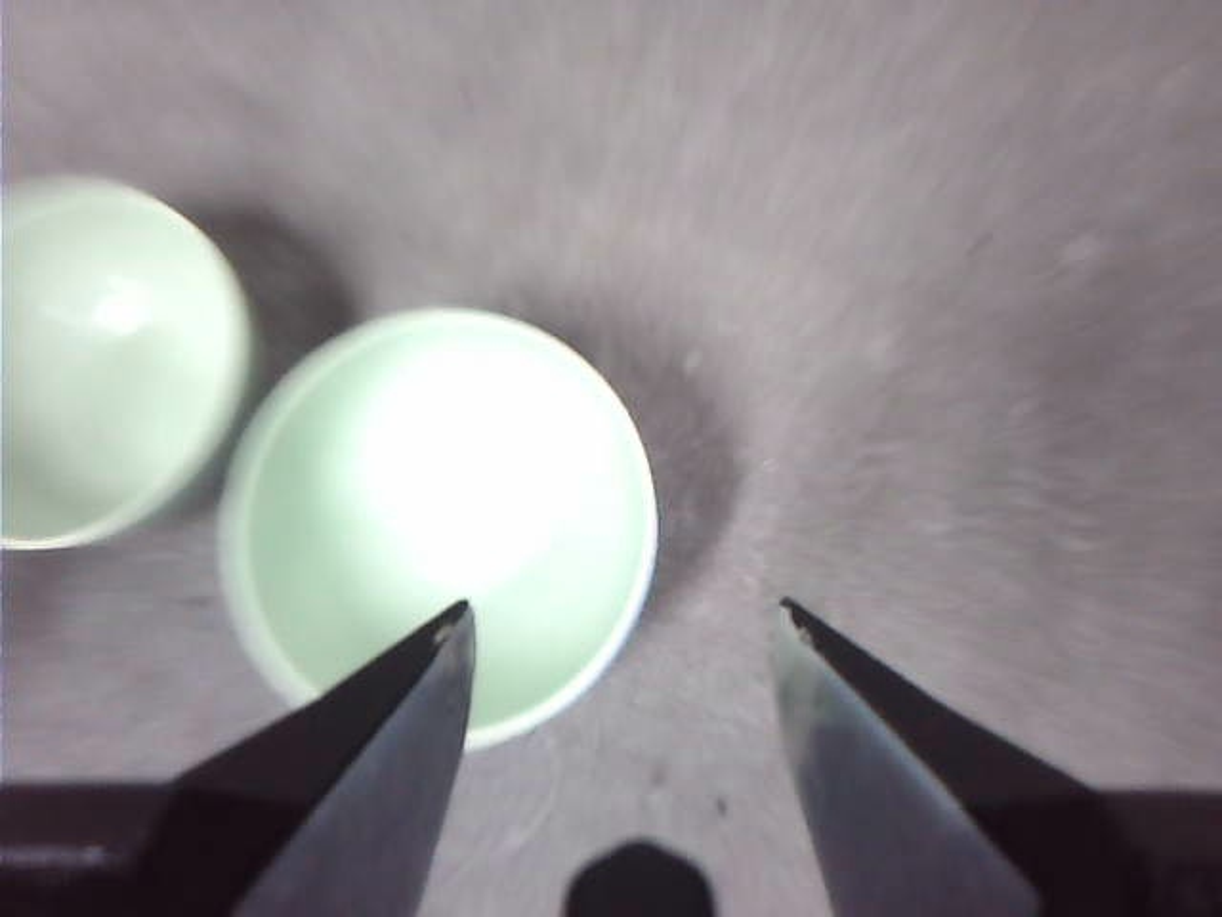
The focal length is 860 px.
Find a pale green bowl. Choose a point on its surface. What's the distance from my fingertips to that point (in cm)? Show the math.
Where the fingertips would meet: at (633, 662), depth ≈ 12.3 cm
Pale green bowl: at (443, 457), depth ≈ 32.6 cm
Ahead = object depth - fingertip depth = 32.6 - 12.3 = 20.3 cm
Right of the fingertips ≈ -7.0 cm
Down from the fingertips ≈ -2.9 cm
Total distance = sqrt(ahead^2 + right^2 + down^2) = sqrt(20.3^2 + (-7.0)^2 + (-2.9)^2) = 21.7 cm
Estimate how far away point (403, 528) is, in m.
0.323
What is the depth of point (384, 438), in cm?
31.5
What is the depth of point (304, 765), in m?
0.083
